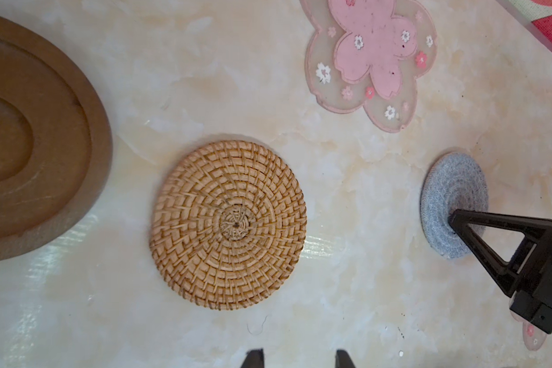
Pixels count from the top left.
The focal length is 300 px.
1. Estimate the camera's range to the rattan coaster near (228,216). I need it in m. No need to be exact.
0.20m
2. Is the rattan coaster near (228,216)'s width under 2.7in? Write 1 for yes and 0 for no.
0
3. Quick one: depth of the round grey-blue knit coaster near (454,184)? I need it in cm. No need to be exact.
31cm
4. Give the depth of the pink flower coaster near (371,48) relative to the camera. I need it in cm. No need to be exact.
26cm
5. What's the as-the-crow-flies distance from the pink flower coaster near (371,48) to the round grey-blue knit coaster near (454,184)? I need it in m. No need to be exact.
0.16m
